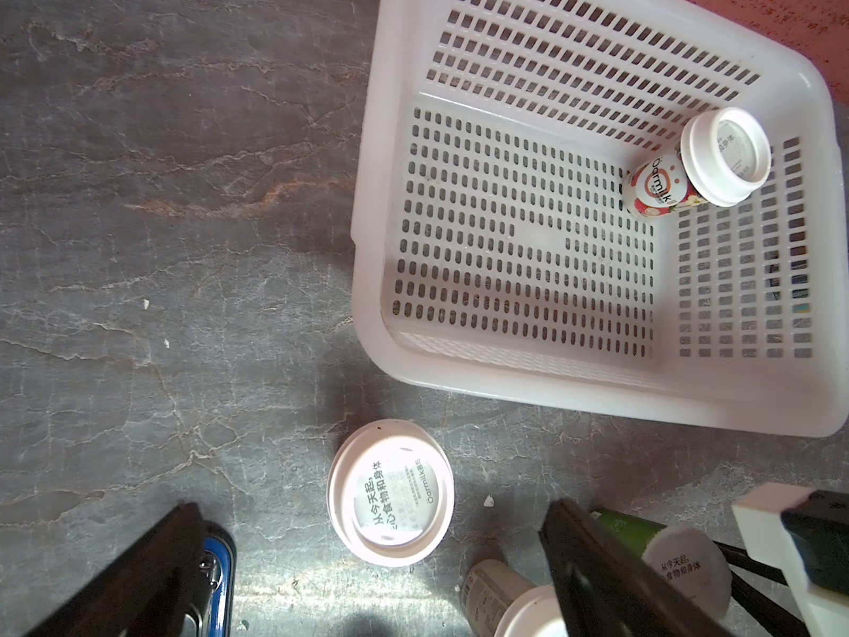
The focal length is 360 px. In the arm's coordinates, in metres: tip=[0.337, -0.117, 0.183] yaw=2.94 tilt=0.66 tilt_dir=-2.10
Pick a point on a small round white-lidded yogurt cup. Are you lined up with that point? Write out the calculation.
Small round white-lidded yogurt cup: at (390, 476)
Going straight down, the gripper lands at: (318, 427)
Offset right in the picture ≈ 0.035 m
Offset up in the picture ≈ -0.018 m
Picture right, in the arm's axes = (cos(yaw), sin(yaw)) = (cos(2.94), sin(2.94)) = (-0.980, 0.200)
Picture up, in the arm's axes = (-sin(yaw), cos(yaw)) = (-0.200, -0.980)
Move = offset right × picture right + offset up × picture up = 0.035 × (-0.980, 0.200) + (-0.018) × (-0.200, -0.980) = (-0.031, 0.025) m
New position = tip + move = (0.337, -0.117) + (-0.031, 0.025) = (0.306, -0.092) m
Length of the move = √((-0.031)² + 0.025²) = 0.040 m
Lined up (within 0.02 m)? 0.040 ≥ 0.02, so no
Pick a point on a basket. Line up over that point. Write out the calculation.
Basket: at (524, 295)
Going straight down, the gripper lands at: (318, 427)
Offset right in the picture ≈ 0.172 m
Offset up in the picture ≈ 0.097 m
Picture right, in the arm's axes = (cos(yaw), sin(yaw)) = (cos(2.94), sin(2.94)) = (-0.980, 0.200)
Picture up, in the arm's axes = (-sin(yaw), cos(yaw)) = (-0.200, -0.980)
Move = offset right × picture right + offset up × picture up = 0.172 × (-0.980, 0.200) + 0.097 × (-0.200, -0.980) = (-0.188, -0.061) m
New position = tip + move = (0.337, -0.117) + (-0.188, -0.061) = (0.149, -0.178) m
Length of the move = √((-0.188)² + (-0.061)²) = 0.198 m
Already lined up (within 0.02 m)? 0.198 ≥ 0.02, so no
